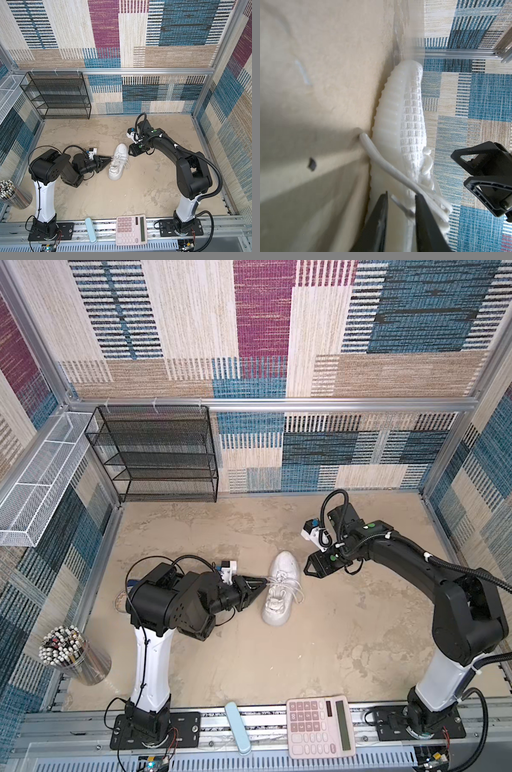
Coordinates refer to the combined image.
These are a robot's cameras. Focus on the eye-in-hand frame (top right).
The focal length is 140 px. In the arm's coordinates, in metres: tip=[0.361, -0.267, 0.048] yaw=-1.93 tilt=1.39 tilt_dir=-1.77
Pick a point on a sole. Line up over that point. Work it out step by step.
Sole: pixel (389, 122)
Where the gripper would land: (355, 196)
Offset right in the image ≈ 0.030 m
Offset up in the image ≈ 0.043 m
Image right, in the arm's axes = (cos(yaw), sin(yaw)) = (cos(-1.93), sin(-1.93)) = (-0.352, -0.936)
Image up, in the arm's axes = (-sin(yaw), cos(yaw)) = (0.936, -0.352)
Move = offset right * image right + offset up * image up = 0.030 * (-0.352, -0.936) + 0.043 * (0.936, -0.352) = (0.030, -0.043) m
Goal = tip + move = (0.361, -0.267) + (0.030, -0.043) = (0.391, -0.310) m
Length of the move = sqrt(0.030^2 + (-0.043)^2) = 0.052 m
Already lined up (within 0.02 m)? 0.052 >= 0.02, so no
